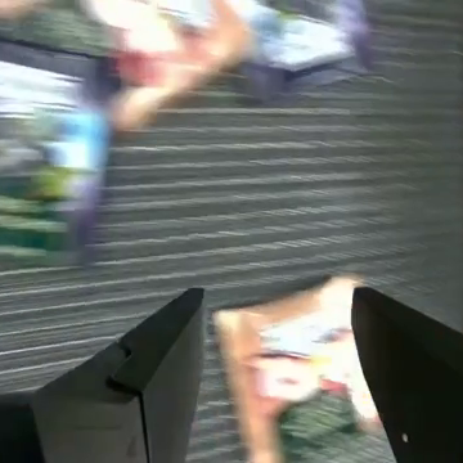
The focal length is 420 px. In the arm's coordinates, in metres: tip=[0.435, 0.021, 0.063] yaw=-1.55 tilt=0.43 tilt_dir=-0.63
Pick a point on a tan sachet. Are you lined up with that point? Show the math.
Tan sachet: pixel (297, 360)
Where the gripper would land: (227, 273)
Gap right in the image ≈ 0.032 m
Gap up in the image ≈ -0.040 m
Image right, in the arm's axes = (cos(yaw), sin(yaw)) = (cos(-1.55), sin(-1.55)) = (0.021, -1.000)
Image up, in the arm's axes = (-sin(yaw), cos(yaw)) = (1.000, 0.021)
Move = gap right * image right + gap up * image up = 0.032 * (0.021, -1.000) + (-0.040) * (1.000, 0.021) = (-0.039, -0.033) m
New position = tip + move = (0.435, 0.021) + (-0.039, -0.033) = (0.396, -0.012) m
Length of the move = sqrt((-0.039)^2 + (-0.033)^2) = 0.051 m
Lined up (within 0.02 m)? 0.051 >= 0.02, so no
